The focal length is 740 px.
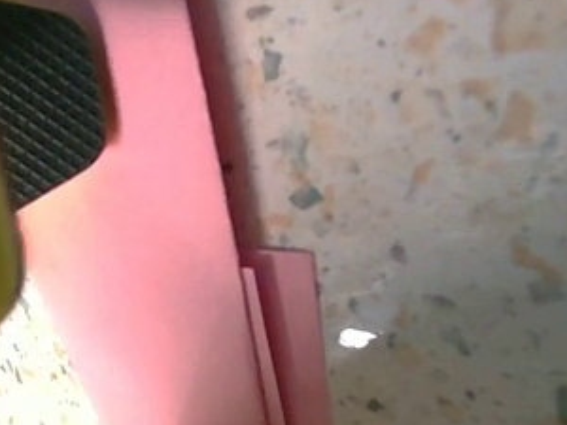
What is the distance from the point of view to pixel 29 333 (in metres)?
0.105

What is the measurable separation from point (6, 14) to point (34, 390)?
6.0 cm

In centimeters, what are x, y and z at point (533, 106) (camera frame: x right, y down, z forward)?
(1.6, -0.7, 5.3)

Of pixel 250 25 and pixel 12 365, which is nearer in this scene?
pixel 250 25

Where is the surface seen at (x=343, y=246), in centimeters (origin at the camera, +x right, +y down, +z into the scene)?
(0.5, 0.3, 6.5)

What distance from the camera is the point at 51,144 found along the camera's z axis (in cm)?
7.6

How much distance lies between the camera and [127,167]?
8.0cm

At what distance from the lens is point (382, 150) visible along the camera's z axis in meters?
0.061

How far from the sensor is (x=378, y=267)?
63 mm

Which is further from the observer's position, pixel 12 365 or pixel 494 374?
pixel 12 365

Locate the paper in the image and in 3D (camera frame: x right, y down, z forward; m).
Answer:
(121,238), at (-0.019, 0.003, 0.084)

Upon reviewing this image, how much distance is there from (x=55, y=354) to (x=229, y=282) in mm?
41

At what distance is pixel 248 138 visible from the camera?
2.73 inches

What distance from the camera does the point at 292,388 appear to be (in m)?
0.072

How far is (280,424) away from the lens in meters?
0.074

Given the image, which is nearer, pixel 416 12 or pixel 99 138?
pixel 416 12
